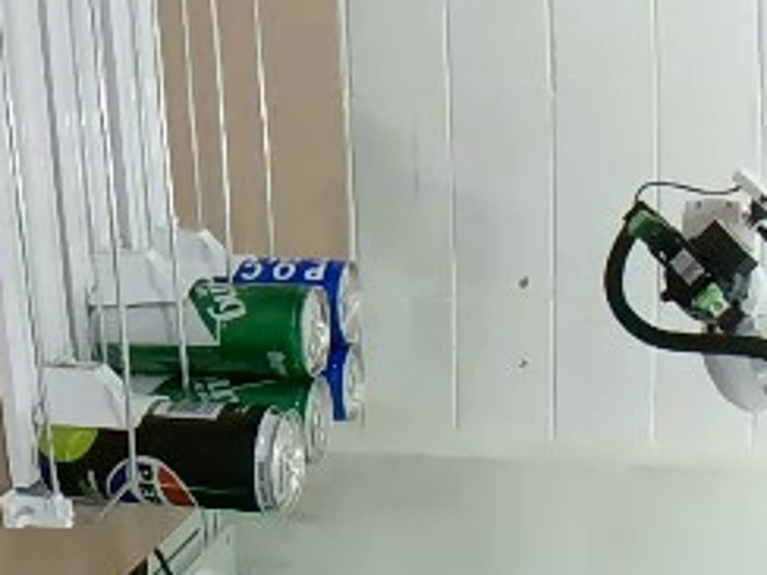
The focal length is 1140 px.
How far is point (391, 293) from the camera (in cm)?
215.8
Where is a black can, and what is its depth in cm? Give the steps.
Pixel: (212, 457)
Opposite edges: (44, 446), (305, 461)
Apparent span = sqrt((305 - 44)^2 + (461 - 446)^2) = 261 px
True span: about 13.7 cm
Depth = focal length * true span / apparent span = 1140 * 13.7 / 261 = 59.8 cm
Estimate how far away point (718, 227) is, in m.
1.007
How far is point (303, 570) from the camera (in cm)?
227.4
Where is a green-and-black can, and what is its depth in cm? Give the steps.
Pixel: (246, 331)
Opposite edges: (99, 329), (331, 329)
Apparent span = 331 - 99 = 232 px
True span: about 13.4 cm
Depth = focal length * true span / apparent span = 1140 * 13.4 / 232 = 65.8 cm
